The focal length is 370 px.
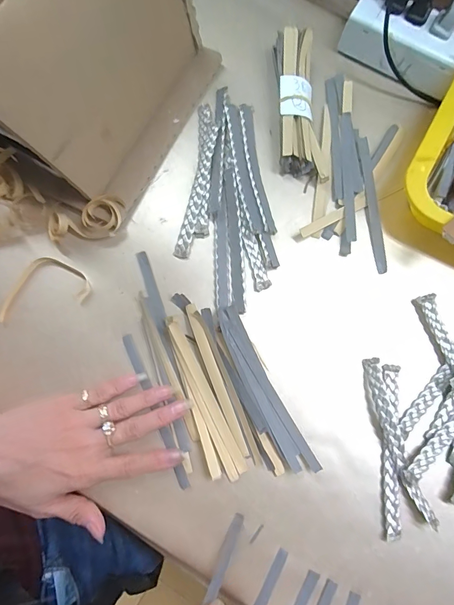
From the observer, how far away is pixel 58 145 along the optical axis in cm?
27.8

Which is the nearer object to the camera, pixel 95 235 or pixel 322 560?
pixel 322 560

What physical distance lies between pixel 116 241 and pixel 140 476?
8.07 inches

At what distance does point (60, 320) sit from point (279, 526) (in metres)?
0.252

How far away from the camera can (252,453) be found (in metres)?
0.300

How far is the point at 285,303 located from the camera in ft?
1.102

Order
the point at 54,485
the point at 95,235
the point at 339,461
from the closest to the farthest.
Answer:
the point at 54,485, the point at 339,461, the point at 95,235

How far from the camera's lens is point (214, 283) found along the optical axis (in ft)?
1.083

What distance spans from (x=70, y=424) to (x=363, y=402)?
9.56 inches

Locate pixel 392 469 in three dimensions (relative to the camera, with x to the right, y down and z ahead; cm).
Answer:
(13.4, 13.6, 29.7)

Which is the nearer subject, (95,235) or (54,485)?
(54,485)

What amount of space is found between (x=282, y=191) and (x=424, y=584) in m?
0.344

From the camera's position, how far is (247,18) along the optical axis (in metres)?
0.383

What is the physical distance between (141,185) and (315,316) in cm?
20.5

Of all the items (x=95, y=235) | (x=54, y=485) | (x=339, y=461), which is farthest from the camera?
(x=95, y=235)

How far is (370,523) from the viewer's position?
0.291 meters

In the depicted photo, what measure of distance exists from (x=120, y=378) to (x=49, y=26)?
281mm

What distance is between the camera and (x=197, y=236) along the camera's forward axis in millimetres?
338

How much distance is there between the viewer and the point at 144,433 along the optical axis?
0.971 ft

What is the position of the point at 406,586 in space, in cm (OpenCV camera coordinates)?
(13.8, 21.9, 28.2)

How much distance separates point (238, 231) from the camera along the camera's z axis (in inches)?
13.17

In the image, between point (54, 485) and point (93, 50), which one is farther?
point (93, 50)

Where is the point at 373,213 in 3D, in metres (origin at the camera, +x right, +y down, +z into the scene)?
(0.138, -0.084, 0.344)
